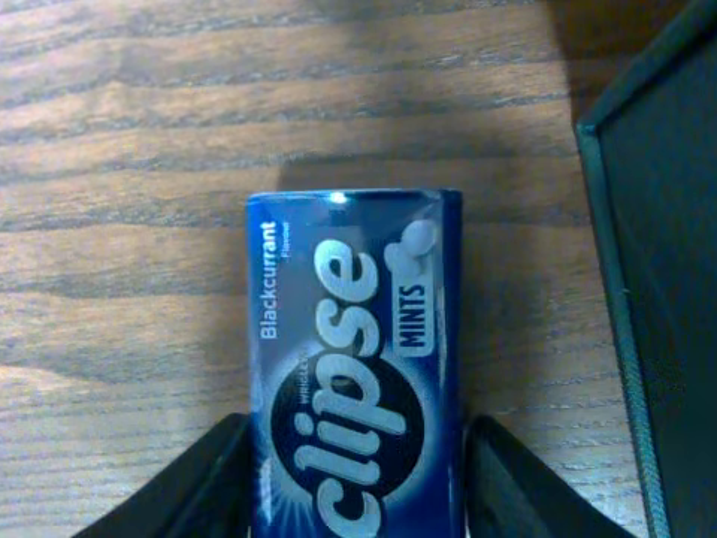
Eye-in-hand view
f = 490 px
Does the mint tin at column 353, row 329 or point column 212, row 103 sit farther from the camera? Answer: Point column 212, row 103.
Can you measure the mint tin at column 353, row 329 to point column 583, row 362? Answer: About 5.2 cm.
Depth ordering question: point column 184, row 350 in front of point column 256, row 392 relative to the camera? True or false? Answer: False.
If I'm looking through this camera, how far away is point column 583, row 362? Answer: That's 10.1 cm.
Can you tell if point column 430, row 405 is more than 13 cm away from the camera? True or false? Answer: False.
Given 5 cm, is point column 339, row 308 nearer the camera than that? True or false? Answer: False.
